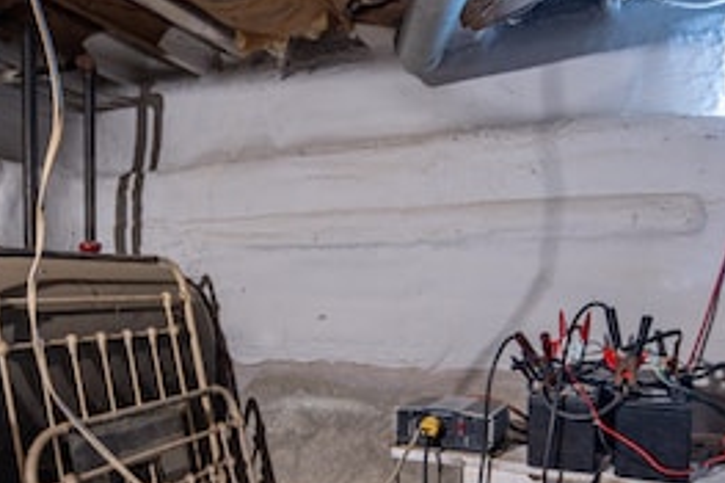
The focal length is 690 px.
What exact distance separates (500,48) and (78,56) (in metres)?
1.53

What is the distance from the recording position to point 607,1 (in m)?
2.26

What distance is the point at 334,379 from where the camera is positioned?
2.39 m

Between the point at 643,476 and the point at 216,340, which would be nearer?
the point at 643,476

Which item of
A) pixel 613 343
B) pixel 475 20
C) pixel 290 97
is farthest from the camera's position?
pixel 290 97

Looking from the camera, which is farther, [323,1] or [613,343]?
[323,1]

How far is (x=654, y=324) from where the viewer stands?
6.98ft

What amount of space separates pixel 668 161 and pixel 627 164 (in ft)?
0.34

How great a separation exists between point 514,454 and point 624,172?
3.19 feet

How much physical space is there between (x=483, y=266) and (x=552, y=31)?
2.45 ft

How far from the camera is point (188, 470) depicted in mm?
1998

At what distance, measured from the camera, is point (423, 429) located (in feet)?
5.34

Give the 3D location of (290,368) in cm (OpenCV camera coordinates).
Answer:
(-28, 47, 244)

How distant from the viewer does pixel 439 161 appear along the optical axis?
7.77 feet

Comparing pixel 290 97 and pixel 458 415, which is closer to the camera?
pixel 458 415

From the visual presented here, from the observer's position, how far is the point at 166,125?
2.76 meters

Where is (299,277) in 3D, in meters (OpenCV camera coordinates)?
(-0.25, 0.14, 2.46)

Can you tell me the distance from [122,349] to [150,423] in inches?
9.8

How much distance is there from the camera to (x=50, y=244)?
2.78 metres

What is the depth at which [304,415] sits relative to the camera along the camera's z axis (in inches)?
94.9

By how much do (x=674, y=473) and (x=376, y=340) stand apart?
111 centimetres

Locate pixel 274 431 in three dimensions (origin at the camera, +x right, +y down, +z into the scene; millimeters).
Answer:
(-340, 704, 2441)

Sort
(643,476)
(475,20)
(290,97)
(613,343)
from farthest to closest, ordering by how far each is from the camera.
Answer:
(290,97) > (475,20) > (613,343) > (643,476)
